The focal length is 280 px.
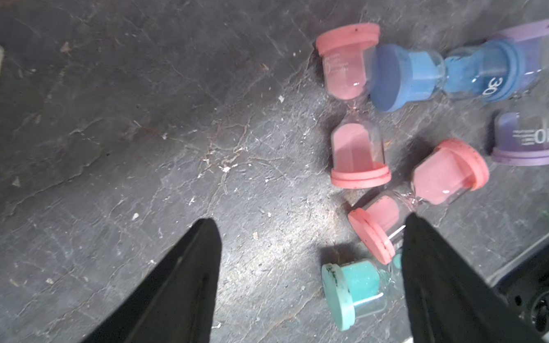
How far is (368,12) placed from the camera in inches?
9.03

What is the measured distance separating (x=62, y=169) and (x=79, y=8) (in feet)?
0.34

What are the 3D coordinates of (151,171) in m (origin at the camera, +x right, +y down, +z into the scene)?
(-0.088, 0.000, 0.197)

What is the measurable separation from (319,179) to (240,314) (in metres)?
0.11

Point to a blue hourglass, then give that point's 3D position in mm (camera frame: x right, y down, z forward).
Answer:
(414, 77), at (97, -61, 187)

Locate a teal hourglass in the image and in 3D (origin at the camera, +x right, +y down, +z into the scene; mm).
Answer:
(355, 290), at (58, 80, 203)

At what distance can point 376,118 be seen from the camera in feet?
0.73

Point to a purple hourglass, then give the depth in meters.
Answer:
(525, 133), 0.219 meters

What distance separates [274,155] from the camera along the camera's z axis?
8.65 inches

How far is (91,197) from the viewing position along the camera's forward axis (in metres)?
0.19

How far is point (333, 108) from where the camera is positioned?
9.13 inches

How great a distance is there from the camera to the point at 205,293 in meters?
0.09

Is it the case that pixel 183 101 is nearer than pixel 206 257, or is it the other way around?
pixel 206 257

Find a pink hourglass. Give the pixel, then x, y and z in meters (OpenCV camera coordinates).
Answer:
(355, 146), at (0.060, -0.018, 0.204)

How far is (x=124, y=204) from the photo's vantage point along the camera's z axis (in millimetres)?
192

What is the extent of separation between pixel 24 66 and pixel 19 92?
16 mm

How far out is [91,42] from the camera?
18.7 centimetres

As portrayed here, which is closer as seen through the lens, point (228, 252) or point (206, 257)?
point (206, 257)

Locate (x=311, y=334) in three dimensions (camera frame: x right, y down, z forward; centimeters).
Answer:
(2.9, 12.1, 22.6)

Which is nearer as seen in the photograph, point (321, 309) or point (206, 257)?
point (206, 257)

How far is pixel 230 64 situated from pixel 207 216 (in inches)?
4.34
